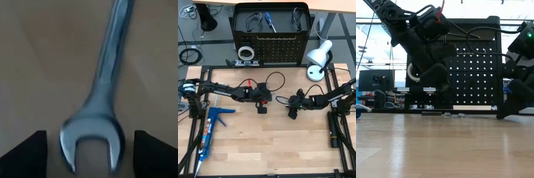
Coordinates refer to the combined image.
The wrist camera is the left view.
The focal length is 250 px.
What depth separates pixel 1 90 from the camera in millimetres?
120

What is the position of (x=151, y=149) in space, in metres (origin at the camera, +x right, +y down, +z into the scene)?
(0.021, 0.021, 0.086)

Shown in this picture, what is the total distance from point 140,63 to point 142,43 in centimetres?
1.4

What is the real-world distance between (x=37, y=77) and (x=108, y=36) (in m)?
0.046

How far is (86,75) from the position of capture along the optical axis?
0.425ft

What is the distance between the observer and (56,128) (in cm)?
11.5

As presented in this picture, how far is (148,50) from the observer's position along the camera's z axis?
0.141 meters

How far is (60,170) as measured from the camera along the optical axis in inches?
4.23

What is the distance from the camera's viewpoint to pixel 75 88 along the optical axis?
12.6 cm

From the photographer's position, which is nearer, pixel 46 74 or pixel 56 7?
pixel 46 74

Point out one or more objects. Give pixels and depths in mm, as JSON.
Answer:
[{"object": "silver wrench", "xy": [107, 72], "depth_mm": 130}]

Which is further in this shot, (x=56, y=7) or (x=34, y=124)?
(x=56, y=7)

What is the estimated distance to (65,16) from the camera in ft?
0.476

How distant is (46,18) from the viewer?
14.3 cm

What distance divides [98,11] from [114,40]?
23 mm

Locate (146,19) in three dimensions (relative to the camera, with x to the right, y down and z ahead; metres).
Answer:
(0.033, -0.041, 0.151)

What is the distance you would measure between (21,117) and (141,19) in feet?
0.296
